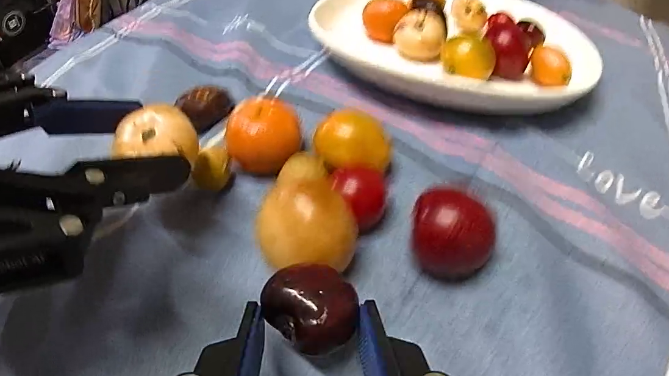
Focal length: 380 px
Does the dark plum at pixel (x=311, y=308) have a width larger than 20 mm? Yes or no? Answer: Yes
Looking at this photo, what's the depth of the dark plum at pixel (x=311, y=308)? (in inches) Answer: 4.3 in
